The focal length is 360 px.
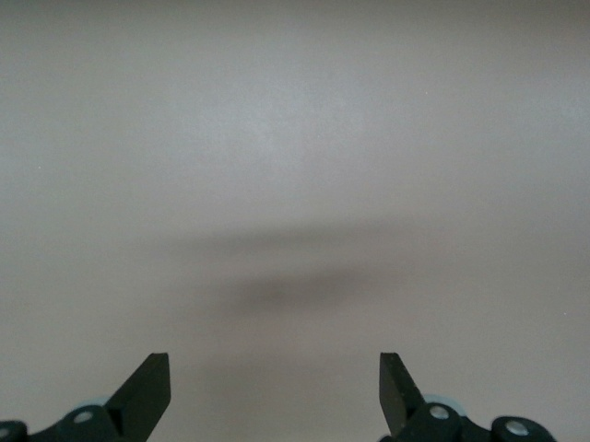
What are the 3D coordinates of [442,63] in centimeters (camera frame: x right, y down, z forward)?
(20.9, -23.4, 51.1)

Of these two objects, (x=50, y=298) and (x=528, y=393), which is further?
(x=528, y=393)

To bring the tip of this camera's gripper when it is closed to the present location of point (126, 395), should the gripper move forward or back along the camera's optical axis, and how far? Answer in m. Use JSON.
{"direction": "back", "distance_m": 0.048}

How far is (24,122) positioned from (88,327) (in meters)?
0.312

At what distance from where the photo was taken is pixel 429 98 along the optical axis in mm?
517

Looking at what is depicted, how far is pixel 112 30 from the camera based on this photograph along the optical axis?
48.8 centimetres

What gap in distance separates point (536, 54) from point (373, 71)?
24.0 cm

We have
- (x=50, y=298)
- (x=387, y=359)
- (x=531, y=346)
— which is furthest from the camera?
(x=531, y=346)

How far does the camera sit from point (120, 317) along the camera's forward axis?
0.543 metres

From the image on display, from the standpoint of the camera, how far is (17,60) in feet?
1.604

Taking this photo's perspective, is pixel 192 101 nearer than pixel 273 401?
Yes

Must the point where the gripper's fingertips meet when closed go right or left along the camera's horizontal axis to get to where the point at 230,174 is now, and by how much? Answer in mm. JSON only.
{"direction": "left", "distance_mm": 87}

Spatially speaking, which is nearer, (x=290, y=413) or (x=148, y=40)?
(x=148, y=40)

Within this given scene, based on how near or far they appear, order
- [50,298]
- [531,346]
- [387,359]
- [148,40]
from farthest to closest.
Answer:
1. [531,346]
2. [50,298]
3. [148,40]
4. [387,359]

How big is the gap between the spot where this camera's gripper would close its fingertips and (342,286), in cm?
39.5

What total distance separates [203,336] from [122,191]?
24.9cm

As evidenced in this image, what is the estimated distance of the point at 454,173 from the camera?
1.750 ft

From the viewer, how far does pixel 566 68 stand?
20.39 inches

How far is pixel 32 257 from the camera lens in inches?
20.71

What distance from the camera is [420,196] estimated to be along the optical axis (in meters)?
0.536

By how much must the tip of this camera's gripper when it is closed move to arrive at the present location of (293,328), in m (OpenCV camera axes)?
(0.004, 0.099, 0.392)

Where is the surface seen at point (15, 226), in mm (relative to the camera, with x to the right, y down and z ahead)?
(-415, 3, 519)

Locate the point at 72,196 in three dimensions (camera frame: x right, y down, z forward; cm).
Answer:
(-32.9, -4.2, 51.7)

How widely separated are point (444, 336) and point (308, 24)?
51.4 cm

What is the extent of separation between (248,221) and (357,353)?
27.0 centimetres

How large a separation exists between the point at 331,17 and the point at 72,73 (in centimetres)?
37.0

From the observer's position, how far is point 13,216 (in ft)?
1.697
